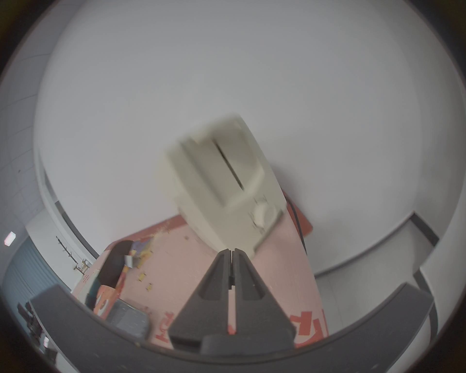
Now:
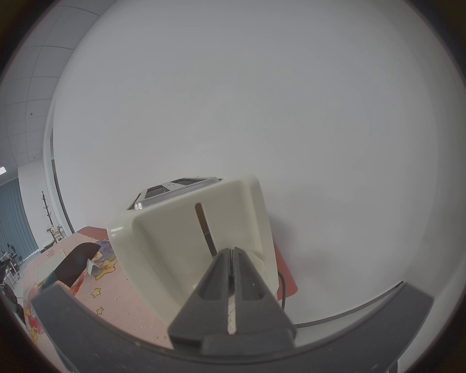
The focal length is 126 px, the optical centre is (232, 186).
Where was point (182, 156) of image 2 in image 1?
[181, 136]
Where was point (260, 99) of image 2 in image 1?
[230, 71]
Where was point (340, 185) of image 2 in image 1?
[317, 121]
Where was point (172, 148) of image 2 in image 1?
[170, 132]
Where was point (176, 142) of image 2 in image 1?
[173, 126]
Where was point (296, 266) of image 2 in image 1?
[304, 203]
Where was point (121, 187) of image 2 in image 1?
[134, 186]
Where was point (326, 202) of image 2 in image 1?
[309, 138]
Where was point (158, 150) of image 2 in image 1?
[159, 139]
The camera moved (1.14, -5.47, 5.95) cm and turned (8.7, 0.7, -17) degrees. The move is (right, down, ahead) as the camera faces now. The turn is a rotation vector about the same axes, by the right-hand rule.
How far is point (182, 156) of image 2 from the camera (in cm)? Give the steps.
Match in image 1: (181, 136)
Lens distortion: too large to triangulate
Depth ~ 28.1 cm
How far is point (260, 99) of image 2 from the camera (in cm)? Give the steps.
Match in image 1: (230, 71)
Lens distortion: too large to triangulate
Depth ~ 21.9 cm
